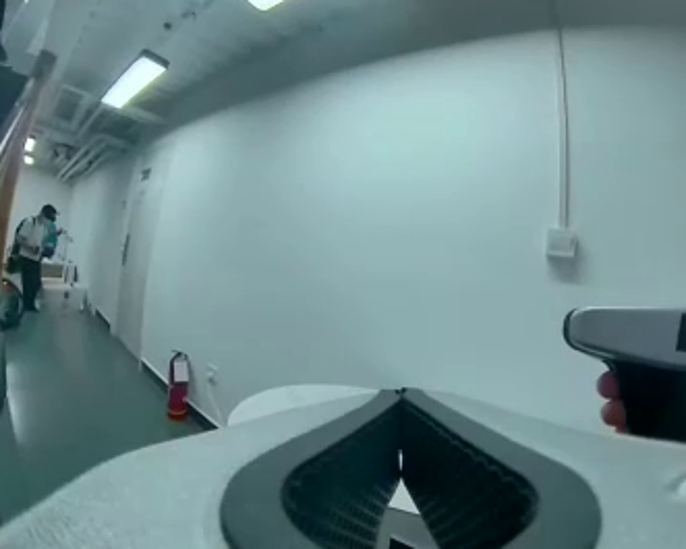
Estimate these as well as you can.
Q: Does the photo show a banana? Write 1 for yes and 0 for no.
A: 0
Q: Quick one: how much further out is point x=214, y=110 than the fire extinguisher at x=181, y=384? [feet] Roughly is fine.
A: Around 1 foot
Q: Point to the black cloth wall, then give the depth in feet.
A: Black cloth wall not found
